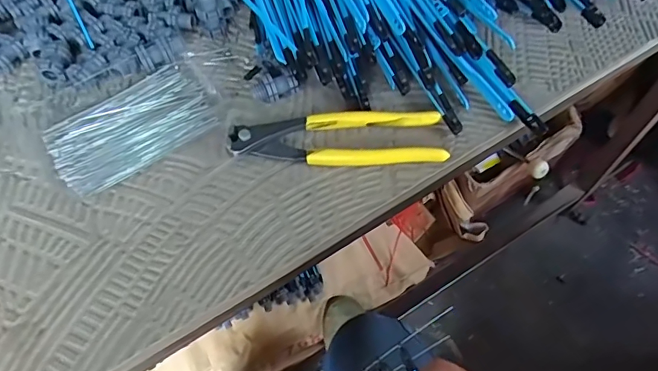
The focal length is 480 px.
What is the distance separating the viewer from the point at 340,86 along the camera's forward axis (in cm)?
40.0

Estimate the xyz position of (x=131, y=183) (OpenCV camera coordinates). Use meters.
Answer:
(-0.151, -0.001, 0.371)

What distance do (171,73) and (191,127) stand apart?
0.059 metres

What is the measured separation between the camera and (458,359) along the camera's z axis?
3.315ft

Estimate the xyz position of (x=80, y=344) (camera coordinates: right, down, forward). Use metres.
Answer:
(-0.160, 0.102, 0.312)

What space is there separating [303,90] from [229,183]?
0.103 metres

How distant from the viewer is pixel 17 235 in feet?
1.150

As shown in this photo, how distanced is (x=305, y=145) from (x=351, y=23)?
0.107 meters

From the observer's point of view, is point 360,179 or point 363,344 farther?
point 363,344

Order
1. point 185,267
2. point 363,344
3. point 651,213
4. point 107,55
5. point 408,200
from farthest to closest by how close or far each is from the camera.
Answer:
point 651,213
point 363,344
point 107,55
point 408,200
point 185,267

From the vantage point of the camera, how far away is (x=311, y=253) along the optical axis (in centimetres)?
34.4

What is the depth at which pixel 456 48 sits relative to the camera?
0.378 metres

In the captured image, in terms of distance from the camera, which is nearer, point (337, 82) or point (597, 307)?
point (337, 82)

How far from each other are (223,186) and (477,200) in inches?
29.38

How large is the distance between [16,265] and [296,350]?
64.1 cm

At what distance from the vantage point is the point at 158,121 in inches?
15.55

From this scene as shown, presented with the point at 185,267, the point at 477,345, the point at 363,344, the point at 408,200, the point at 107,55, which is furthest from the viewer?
the point at 477,345

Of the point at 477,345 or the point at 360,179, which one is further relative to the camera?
the point at 477,345

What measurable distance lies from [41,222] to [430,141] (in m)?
0.299

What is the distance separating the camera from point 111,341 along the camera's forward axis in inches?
12.31

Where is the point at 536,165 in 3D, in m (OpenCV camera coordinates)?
(0.395, -0.039, 0.924)

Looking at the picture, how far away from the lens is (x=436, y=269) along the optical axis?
1.076 m

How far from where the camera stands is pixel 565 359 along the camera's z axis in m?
1.004
